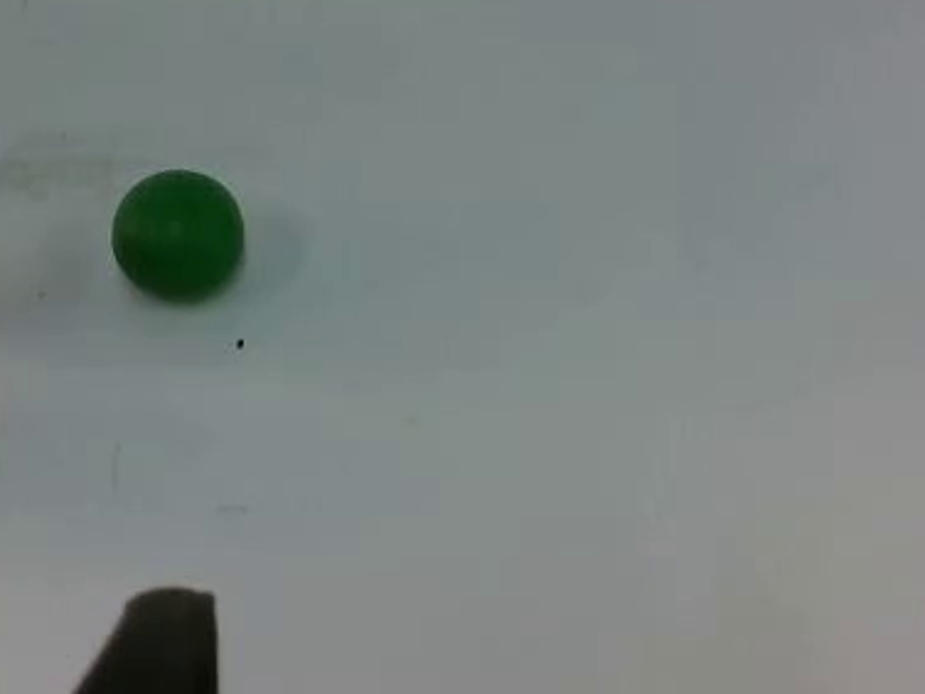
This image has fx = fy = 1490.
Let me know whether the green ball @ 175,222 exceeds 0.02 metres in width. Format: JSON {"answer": true}
